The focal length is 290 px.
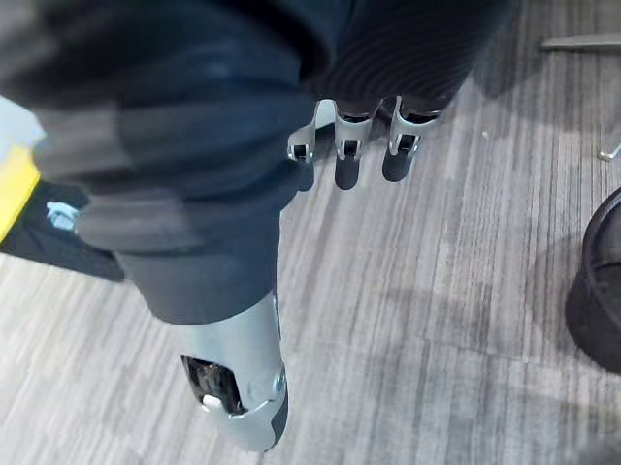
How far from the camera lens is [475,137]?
667 mm

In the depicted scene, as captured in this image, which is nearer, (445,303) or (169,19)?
(169,19)

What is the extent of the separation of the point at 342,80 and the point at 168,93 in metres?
0.041

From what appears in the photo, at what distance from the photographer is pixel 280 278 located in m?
0.778

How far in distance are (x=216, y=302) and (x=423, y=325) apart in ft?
1.929

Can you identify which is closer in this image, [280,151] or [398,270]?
[280,151]

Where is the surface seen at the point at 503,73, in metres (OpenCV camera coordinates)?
(0.482, -0.404, 0.699)

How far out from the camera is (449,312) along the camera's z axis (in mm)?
552

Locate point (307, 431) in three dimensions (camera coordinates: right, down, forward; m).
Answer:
(0.010, 0.384, 0.590)

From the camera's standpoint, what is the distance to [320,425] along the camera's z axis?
58.2cm

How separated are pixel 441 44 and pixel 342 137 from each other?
100 mm

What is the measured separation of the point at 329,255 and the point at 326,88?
670 millimetres

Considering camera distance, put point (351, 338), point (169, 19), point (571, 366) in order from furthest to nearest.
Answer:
point (351, 338)
point (571, 366)
point (169, 19)

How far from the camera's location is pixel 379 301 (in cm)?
62.0

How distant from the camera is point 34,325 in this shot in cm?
102.3

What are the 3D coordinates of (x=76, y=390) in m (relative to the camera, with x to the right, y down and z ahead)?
(-0.749, 0.497, 0.965)

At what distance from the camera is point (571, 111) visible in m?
0.592

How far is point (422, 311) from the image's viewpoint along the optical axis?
1.882 ft

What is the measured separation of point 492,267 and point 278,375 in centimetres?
60.0

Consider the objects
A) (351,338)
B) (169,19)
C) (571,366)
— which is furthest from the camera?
(351,338)

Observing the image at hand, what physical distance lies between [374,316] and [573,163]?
1.589 feet

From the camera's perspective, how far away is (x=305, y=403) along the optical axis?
2.013 ft
